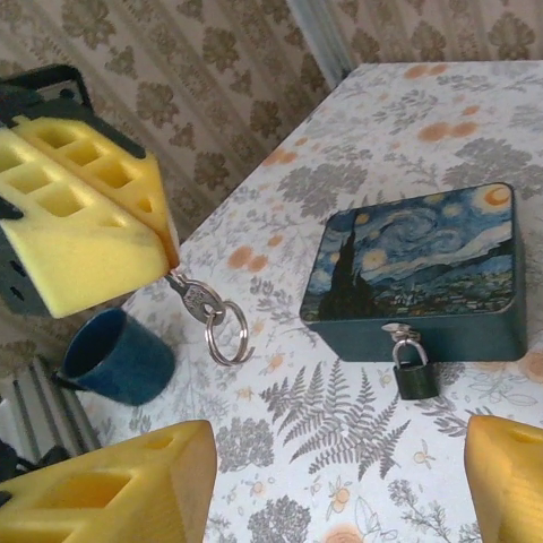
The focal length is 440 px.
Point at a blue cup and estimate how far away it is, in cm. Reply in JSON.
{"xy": [117, 356], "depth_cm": 45.0}
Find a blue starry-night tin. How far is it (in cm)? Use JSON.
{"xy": [422, 266], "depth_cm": 34.7}
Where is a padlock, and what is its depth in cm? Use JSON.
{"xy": [414, 373], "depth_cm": 34.6}
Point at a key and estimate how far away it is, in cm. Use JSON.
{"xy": [199, 301], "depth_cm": 13.5}
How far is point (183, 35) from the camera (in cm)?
67.8
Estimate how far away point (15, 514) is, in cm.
6.0
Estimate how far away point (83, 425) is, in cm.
52.9
